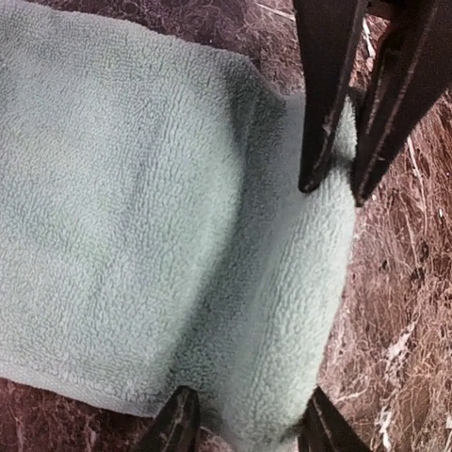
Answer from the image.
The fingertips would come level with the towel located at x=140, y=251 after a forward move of 3 cm.
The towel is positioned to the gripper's left.
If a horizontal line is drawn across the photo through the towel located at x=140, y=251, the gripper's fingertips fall below it.
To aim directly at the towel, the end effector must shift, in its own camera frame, up.
